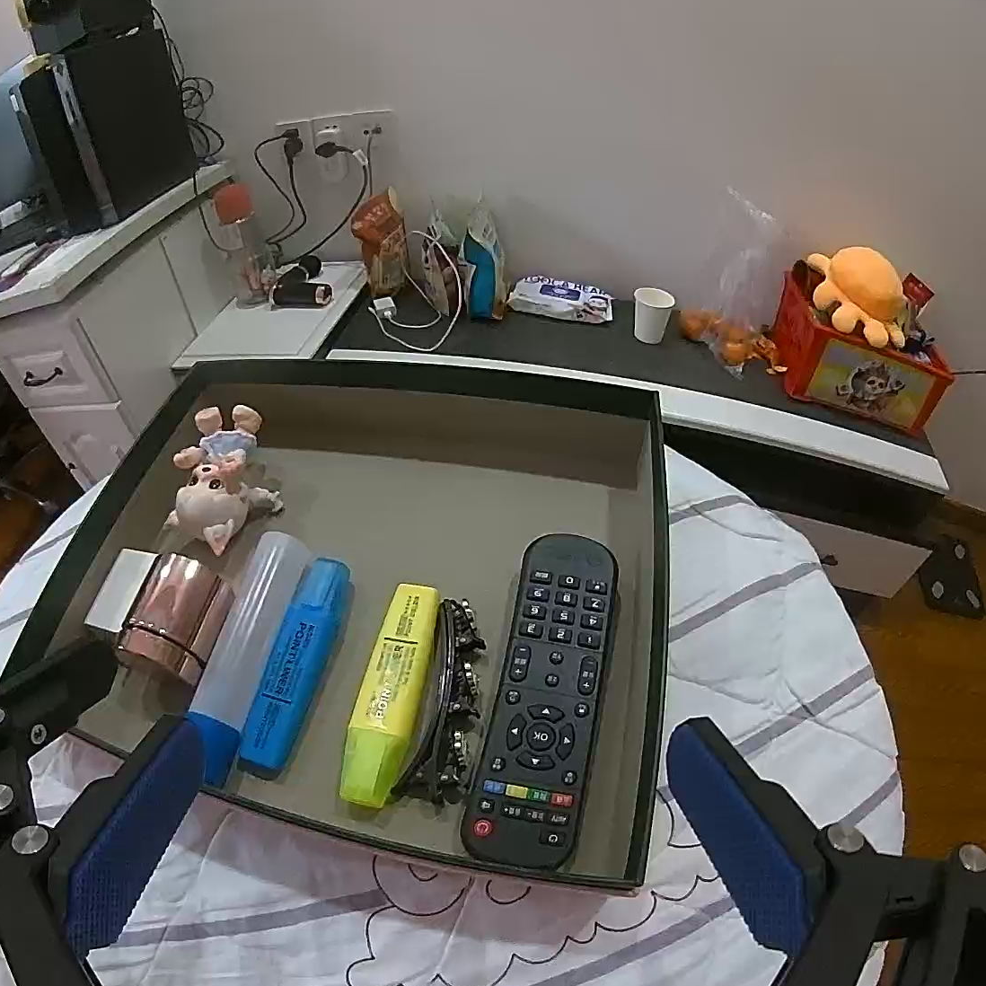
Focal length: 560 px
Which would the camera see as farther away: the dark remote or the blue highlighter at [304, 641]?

blue highlighter

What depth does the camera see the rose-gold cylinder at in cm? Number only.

23.1

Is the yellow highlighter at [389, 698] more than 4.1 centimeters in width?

nope

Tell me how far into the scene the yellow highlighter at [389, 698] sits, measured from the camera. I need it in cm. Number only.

22.5

